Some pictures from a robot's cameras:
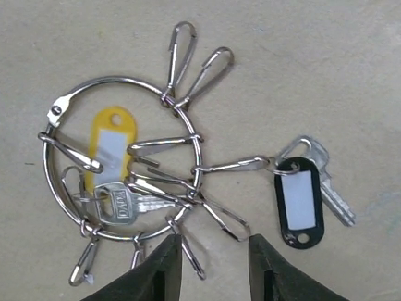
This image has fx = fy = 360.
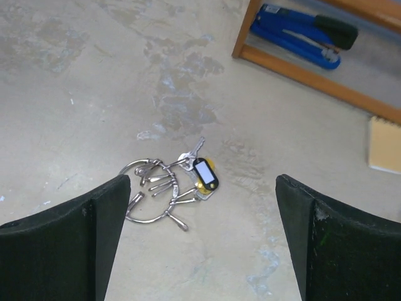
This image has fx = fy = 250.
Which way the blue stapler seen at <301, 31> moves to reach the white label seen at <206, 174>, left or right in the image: left.
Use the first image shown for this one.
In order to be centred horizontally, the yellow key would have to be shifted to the right.
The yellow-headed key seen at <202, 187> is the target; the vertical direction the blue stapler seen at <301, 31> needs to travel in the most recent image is down.
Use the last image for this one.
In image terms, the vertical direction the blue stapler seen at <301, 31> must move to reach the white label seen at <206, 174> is down.
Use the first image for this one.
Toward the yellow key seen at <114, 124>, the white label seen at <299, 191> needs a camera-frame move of 9.3 centimetres left, 3.4 centimetres up and 0.1 centimetres forward.
